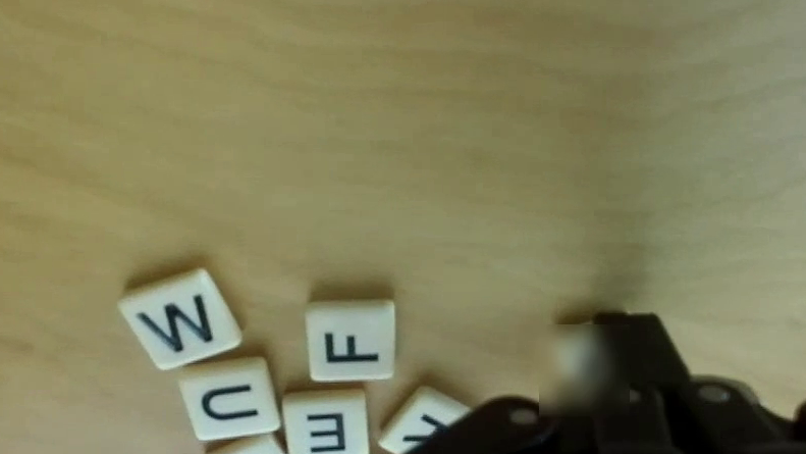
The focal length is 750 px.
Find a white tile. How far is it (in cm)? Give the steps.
Position in the image: (177, 314)
Edges: (136, 335), (226, 305)
Apparent size = √((226 − 136)² + (335 − 305)²) = 95 px
Real size ≈ 1.9 cm
Distance = focal length × real size / apparent size = 750 × 1.9 / 95 = 15.0 cm
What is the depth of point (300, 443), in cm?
17.2
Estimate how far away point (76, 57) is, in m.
0.131
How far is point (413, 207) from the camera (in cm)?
15.3
